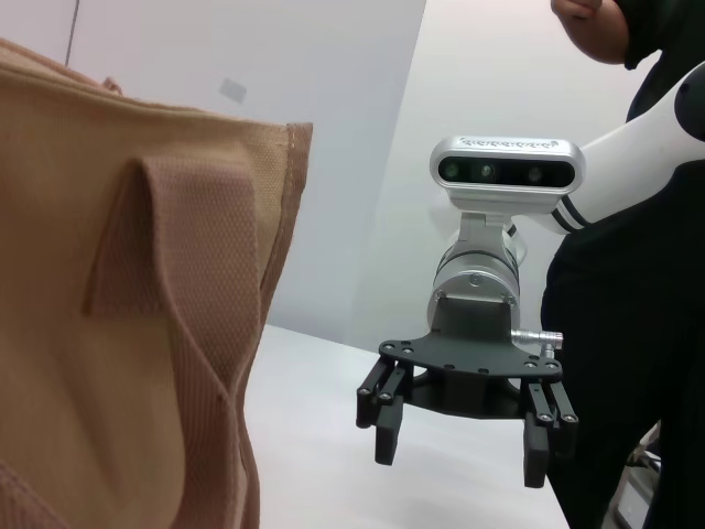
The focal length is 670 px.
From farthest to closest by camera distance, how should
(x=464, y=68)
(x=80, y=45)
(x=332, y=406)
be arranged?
(x=464, y=68)
(x=80, y=45)
(x=332, y=406)

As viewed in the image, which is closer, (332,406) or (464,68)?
(332,406)

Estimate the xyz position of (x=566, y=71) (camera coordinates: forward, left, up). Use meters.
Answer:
(1.523, -0.498, 0.442)

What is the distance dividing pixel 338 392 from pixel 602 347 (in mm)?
455

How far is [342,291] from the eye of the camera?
89.2cm

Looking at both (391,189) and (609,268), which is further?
(391,189)

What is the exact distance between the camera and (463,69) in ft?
4.958

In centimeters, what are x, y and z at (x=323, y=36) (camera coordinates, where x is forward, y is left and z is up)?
(80.9, 2.6, 27.7)

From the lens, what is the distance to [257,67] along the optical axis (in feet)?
2.676

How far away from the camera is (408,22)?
31.97 inches

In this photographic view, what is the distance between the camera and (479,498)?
0.552 meters

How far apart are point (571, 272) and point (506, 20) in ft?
2.415

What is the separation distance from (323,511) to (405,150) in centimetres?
118.2

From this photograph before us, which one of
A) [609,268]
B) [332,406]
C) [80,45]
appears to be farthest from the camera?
[609,268]

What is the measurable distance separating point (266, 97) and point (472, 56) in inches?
32.36

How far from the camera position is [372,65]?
820 mm

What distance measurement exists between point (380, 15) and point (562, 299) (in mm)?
496

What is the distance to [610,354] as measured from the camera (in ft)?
3.154

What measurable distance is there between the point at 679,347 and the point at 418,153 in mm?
787

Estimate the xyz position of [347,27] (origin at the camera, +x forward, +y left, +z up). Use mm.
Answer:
(808, -3, 288)

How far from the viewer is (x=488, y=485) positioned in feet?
1.909

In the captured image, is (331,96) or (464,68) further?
(464,68)

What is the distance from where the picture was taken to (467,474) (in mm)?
591
